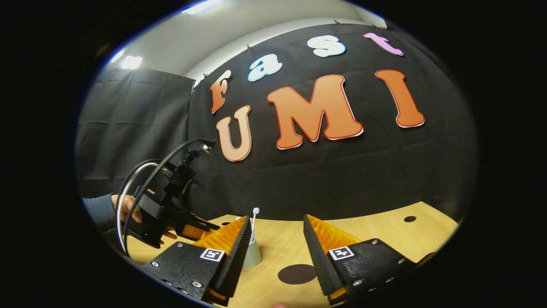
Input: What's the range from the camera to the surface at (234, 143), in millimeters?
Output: 754 millimeters
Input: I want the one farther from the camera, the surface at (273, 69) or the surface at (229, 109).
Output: the surface at (229, 109)
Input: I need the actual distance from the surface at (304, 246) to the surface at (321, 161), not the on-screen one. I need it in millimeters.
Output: 370 millimeters
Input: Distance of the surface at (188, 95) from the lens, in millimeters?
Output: 934 millimeters
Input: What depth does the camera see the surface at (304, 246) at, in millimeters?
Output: 368 millimeters
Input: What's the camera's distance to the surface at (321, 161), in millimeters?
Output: 524 millimeters
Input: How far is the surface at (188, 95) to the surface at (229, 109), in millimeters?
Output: 615 millimeters
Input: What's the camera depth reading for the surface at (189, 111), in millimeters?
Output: 914 millimeters
